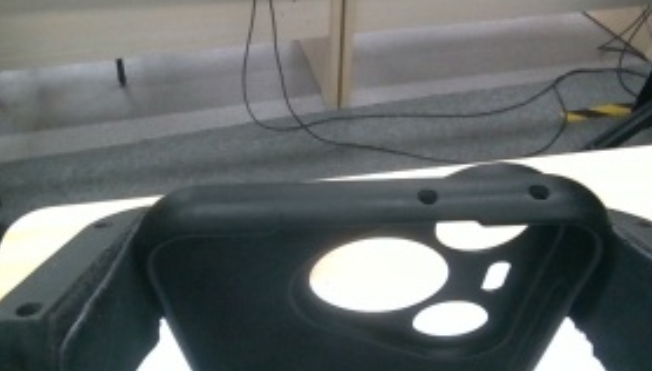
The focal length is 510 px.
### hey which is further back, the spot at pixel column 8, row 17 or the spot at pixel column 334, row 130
the spot at pixel column 334, row 130

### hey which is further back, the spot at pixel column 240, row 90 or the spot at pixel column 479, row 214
the spot at pixel column 240, row 90

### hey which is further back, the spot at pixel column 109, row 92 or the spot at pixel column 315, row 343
the spot at pixel column 109, row 92

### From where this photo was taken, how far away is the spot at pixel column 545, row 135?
5 feet

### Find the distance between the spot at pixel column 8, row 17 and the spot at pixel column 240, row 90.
2 feet

